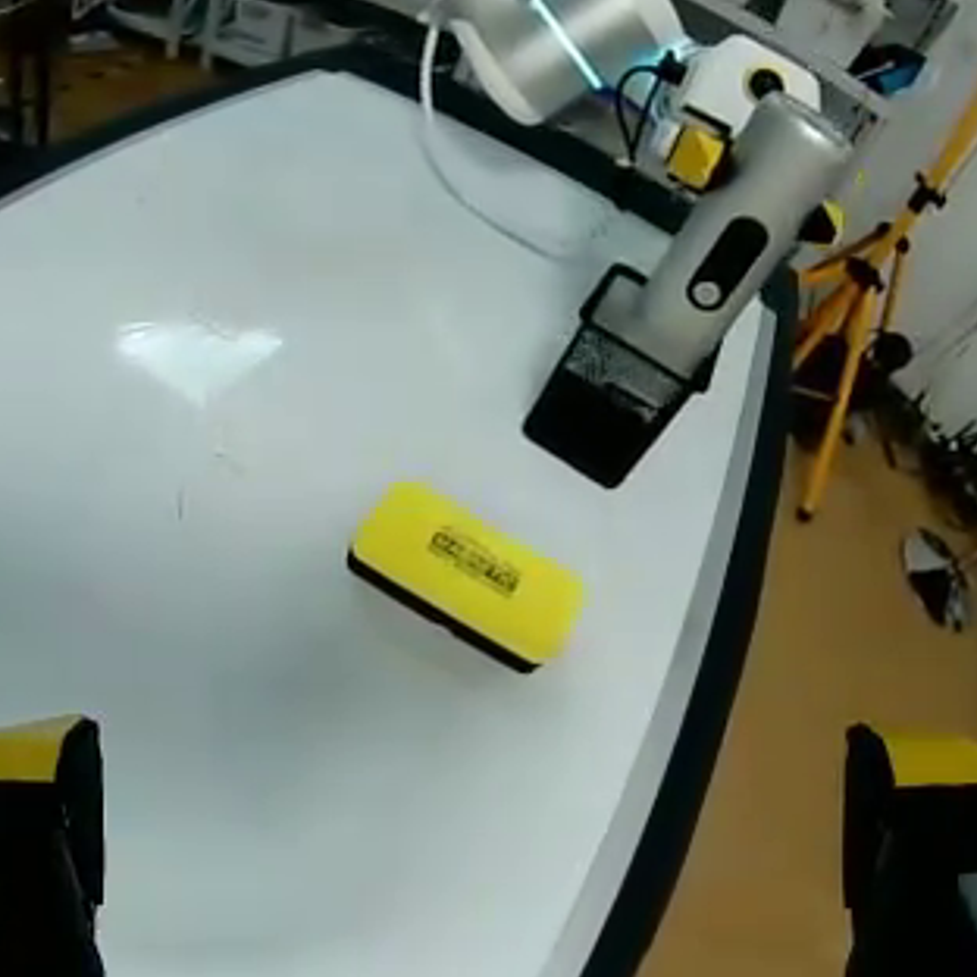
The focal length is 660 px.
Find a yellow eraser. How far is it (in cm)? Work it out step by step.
Location: (474, 580)
Endpoints: (369, 517), (568, 636)
Apparent size = √((568 - 369)² + (636 - 517)²) = 232 px
Actual size ≈ 10.9 cm
Depth = focal length · actual size / apparent size = 660 · 10.9 / 232 = 31.0 cm
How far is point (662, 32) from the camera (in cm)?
43.2
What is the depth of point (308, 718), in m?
0.263
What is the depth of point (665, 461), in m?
0.434
